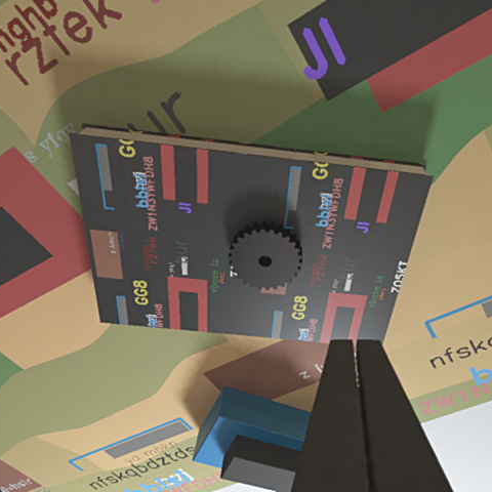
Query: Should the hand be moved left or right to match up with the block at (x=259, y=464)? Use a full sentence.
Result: The block at (x=259, y=464) lies to the gripper's left.
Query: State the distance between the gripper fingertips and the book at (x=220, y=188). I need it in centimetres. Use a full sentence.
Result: Distance from the claw tips to the book at (x=220, y=188) is estimated at 13 centimetres.
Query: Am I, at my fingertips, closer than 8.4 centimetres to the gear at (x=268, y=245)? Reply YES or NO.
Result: NO
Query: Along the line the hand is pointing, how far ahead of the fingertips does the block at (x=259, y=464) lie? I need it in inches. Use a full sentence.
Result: The block at (x=259, y=464) lies ahead of the gripper tips, along the gripper axis, by 3 inches.
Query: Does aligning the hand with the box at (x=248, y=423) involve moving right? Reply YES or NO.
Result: NO
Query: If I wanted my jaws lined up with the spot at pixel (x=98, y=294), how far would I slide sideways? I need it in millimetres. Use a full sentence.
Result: With respect to the gripper tips, the lateral displacement of the spot at pixel (x=98, y=294) is 136 millimetres to the left.
